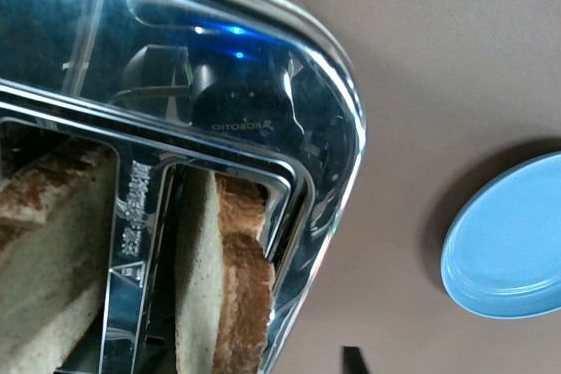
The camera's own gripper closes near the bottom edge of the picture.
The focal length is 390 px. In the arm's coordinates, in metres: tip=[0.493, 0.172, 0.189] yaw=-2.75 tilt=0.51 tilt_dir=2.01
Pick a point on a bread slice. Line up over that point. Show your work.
Bread slice: at (224, 274)
Where the gripper would land: (258, 332)
Offset right in the image ≈ -0.006 m
Offset up in the image ≈ 0.061 m
Image right, in the arm's axes = (cos(yaw), sin(yaw)) = (cos(-2.75), sin(-2.75)) = (-0.924, -0.382)
Image up, in the arm's axes = (-sin(yaw), cos(yaw)) = (0.382, -0.924)
Move = offset right × image right + offset up × image up = -0.006 × (-0.924, -0.382) + 0.061 × (0.382, -0.924) = (0.029, -0.054) m
Target = tip + move = (0.493, 0.172) + (0.029, -0.054) = (0.522, 0.118) m
Length of the move = √(0.029² + (-0.054)²) = 0.061 m
Lined up already (within 0.02 m)? 0.061 ≥ 0.02, so no
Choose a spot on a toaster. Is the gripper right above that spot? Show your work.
Toaster: at (182, 71)
Where the gripper would land: (258, 332)
Offset right in the image ≈ -0.015 m
Offset up in the image ≈ 0.115 m
Image right, in the arm's axes = (cos(yaw), sin(yaw)) = (cos(-2.75), sin(-2.75)) = (-0.924, -0.382)
Image up, in the arm's axes = (-sin(yaw), cos(yaw)) = (0.382, -0.924)
Move = offset right × image right + offset up × image up = -0.015 × (-0.924, -0.382) + 0.115 × (0.382, -0.924) = (0.058, -0.101) m
Target = tip + move = (0.493, 0.172) + (0.058, -0.101) = (0.551, 0.071) m
Length of the move = √(0.058² + (-0.101)²) = 0.116 m
Lined up (within 0.02 m)? 0.116 ≥ 0.02, so no
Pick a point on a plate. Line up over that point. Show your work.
Plate: at (520, 256)
Where the gripper would land: (258, 332)
Offset right in the image ≈ 0.259 m
Offset up in the image ≈ -0.117 m, after correcting for the viewing angle (in raw pixels, the point is above the landing spot)
Image right, in the arm's axes = (cos(yaw), sin(yaw)) = (cos(-2.75), sin(-2.75)) = (-0.924, -0.382)
Image up, in the arm's axes = (-sin(yaw), cos(yaw)) = (0.382, -0.924)
Move = offset right × image right + offset up × image up = 0.259 × (-0.924, -0.382) + (-0.117) × (0.382, -0.924) = (-0.284, 0.009) m
Target = tip + move = (0.493, 0.172) + (-0.284, 0.009) = (0.209, 0.181) m
Length of the move = √((-0.284)² + 0.009²) = 0.284 m
Lined up already (within 0.02 m)? 0.284 ≥ 0.02, so no
